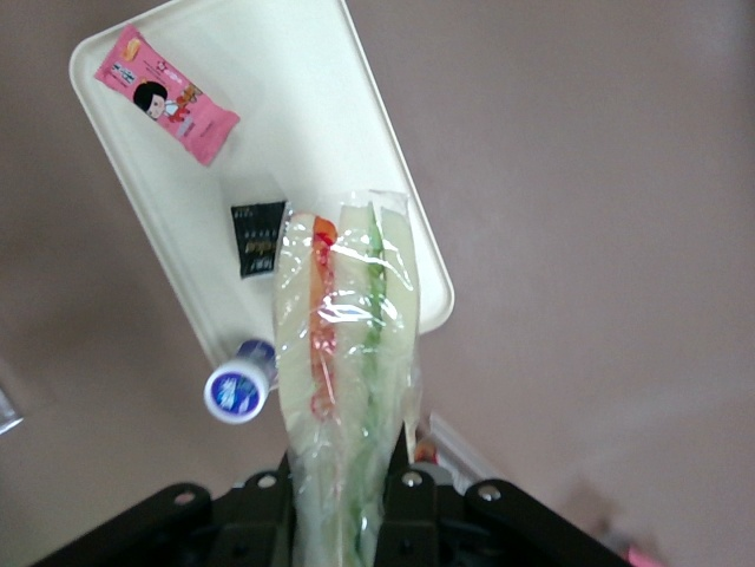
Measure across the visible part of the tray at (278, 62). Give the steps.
Real size ≈ 26.8 cm
Edge pixels: (143, 225), (391, 131)
Apparent size = √((391 − 143)² + (225 − 131)²) = 265 px
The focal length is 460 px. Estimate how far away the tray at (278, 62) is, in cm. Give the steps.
Depth = focal length × real size ÷ apparent size = 460 × 26.8 ÷ 265 = 46.5 cm
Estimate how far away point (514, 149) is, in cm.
45.2
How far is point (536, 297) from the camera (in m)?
0.48
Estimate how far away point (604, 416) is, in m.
0.51
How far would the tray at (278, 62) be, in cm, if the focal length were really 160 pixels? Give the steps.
Depth = focal length × real size ÷ apparent size = 160 × 26.8 ÷ 265 = 16.2 cm
